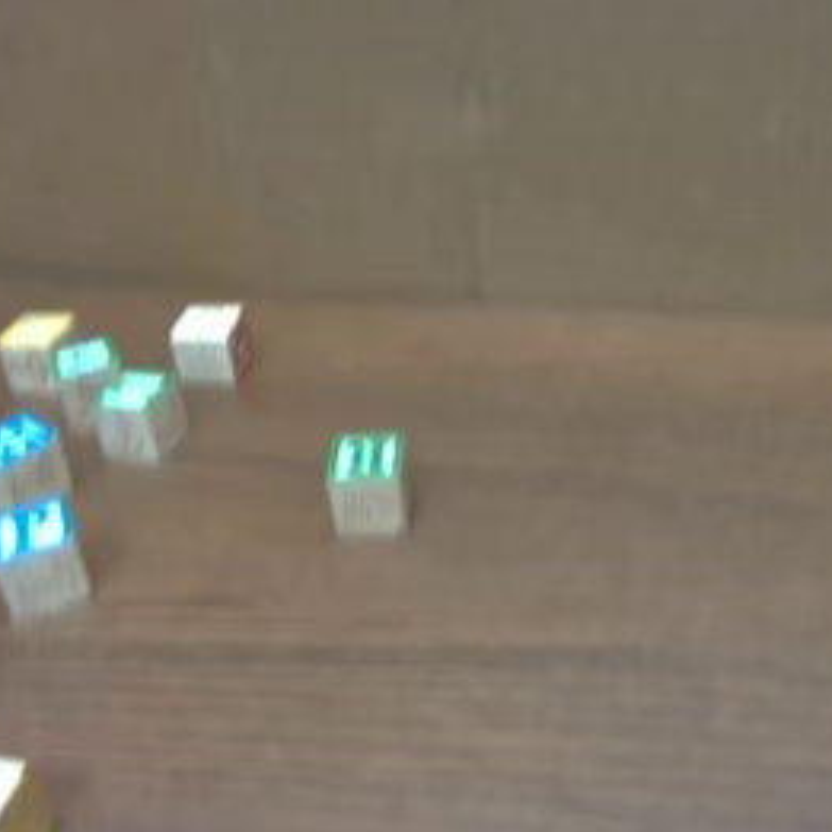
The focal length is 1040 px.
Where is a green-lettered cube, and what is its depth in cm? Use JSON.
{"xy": [368, 457], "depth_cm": 42.4}
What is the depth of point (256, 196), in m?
0.60
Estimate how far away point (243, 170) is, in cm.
59.8
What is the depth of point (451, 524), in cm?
43.4
